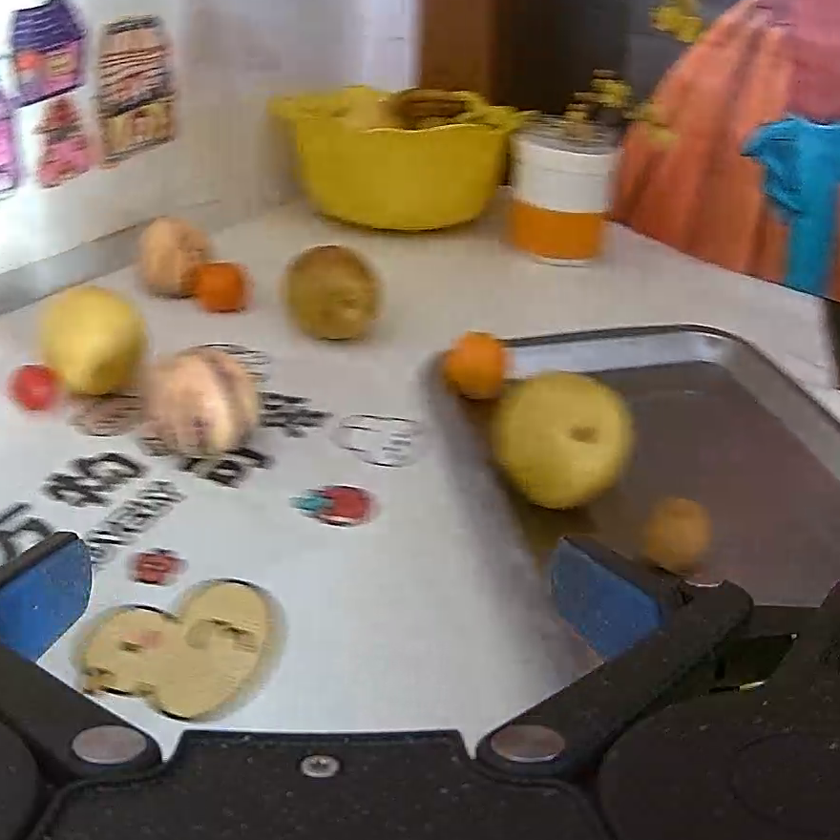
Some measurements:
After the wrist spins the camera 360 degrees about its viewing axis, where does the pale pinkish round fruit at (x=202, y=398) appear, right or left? left
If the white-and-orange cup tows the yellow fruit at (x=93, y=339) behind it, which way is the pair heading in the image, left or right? right
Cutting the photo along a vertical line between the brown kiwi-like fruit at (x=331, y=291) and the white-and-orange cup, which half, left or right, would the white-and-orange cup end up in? right
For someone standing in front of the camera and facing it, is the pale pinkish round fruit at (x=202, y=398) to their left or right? right
